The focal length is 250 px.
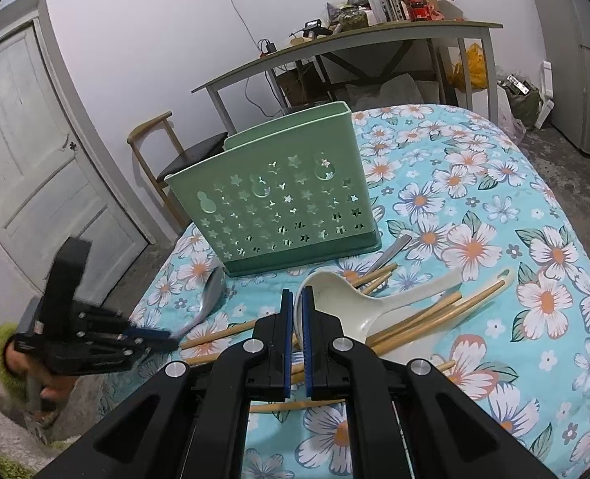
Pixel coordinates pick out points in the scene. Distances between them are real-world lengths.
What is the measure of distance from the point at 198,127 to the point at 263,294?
161.5 centimetres

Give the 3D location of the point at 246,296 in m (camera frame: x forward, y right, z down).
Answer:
(0.265, -0.052, 0.061)

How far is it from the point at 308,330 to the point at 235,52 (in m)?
2.30

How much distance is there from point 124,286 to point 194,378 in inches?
64.08

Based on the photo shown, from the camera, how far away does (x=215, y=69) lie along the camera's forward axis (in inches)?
60.23

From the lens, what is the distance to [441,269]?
20.2 cm

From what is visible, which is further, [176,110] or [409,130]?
[176,110]

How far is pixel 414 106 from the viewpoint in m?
0.45

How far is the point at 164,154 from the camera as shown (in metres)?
1.32

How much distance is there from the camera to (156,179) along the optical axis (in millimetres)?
1173

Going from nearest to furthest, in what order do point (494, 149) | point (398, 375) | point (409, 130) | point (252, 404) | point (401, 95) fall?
point (398, 375) → point (252, 404) → point (494, 149) → point (409, 130) → point (401, 95)

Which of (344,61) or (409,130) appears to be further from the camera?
(344,61)

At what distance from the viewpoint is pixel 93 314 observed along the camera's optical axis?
0.19 m

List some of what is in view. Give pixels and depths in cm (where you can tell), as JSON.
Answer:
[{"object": "cream ladle", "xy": [380, 305], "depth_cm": 16.5}, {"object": "table", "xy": [546, 238]}, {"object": "green utensil holder", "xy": [286, 202], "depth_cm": 23.0}]

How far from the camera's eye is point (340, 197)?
22.0 cm

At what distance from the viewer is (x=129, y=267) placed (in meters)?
1.44

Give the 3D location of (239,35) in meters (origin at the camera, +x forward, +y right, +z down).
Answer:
(1.650, -0.494, -1.806)

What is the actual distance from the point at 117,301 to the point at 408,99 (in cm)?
199.1
